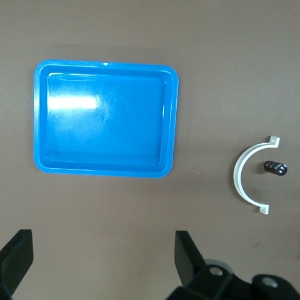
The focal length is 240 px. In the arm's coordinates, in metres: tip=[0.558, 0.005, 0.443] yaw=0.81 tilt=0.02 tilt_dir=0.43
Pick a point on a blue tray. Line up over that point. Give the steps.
Blue tray: pixel (104, 168)
Going straight down, the gripper lands at: (112, 160)
Offset right in the picture ≈ -0.017 m
Offset up in the picture ≈ -0.018 m
Picture right, in the arm's axes = (cos(yaw), sin(yaw)) = (cos(0.81), sin(0.81)) = (0.689, 0.724)
Picture up, in the arm's axes = (-sin(yaw), cos(yaw)) = (-0.724, 0.689)
Move = offset right × picture right + offset up × picture up = -0.017 × (0.689, 0.724) + (-0.018) × (-0.724, 0.689) = (0.001, -0.025) m
Target = tip + move = (0.558, 0.005) + (0.001, -0.025) = (0.559, -0.020) m
Distance to move = √(0.001² + (-0.025)²) = 0.025 m
Lined up before the move (within 0.02 m)? 0.025 ≥ 0.02, so no
